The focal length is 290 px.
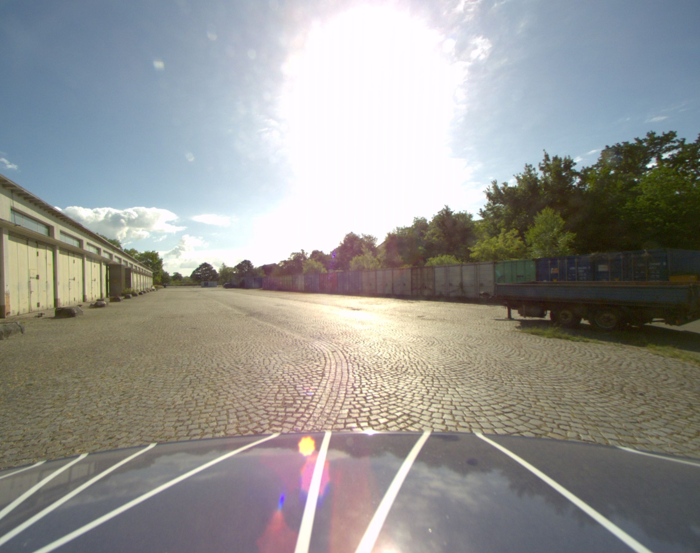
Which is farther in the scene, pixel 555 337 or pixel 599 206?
pixel 599 206

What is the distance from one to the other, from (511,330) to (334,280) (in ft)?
91.1

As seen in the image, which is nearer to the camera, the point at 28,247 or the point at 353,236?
the point at 28,247

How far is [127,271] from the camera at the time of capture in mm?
36319

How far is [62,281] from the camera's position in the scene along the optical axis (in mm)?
17124

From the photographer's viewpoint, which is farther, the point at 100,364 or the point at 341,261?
the point at 341,261

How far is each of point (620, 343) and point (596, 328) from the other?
0.99m

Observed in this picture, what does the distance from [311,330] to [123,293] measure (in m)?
32.9

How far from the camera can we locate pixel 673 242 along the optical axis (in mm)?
33642

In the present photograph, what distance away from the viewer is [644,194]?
36778mm

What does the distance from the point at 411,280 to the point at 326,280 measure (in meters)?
15.7

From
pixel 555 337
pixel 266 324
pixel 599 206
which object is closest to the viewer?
pixel 555 337

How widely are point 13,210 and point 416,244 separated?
50354 mm

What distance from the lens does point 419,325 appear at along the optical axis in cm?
1134

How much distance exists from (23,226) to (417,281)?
2445cm

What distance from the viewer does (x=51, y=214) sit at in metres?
15.1

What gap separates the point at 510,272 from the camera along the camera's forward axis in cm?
1856

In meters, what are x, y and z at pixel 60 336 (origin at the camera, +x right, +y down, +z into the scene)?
(-8.73, 1.81, 8.11)

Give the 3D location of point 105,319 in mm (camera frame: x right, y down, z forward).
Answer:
(-11116, 1932, 12381)

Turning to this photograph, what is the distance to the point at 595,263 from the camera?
15121mm

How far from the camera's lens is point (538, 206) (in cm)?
3299

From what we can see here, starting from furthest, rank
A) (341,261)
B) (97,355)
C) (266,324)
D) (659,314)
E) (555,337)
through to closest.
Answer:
(341,261) > (266,324) > (659,314) > (555,337) > (97,355)

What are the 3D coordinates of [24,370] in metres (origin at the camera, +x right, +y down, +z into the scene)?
(-6.02, 1.74, 4.90)
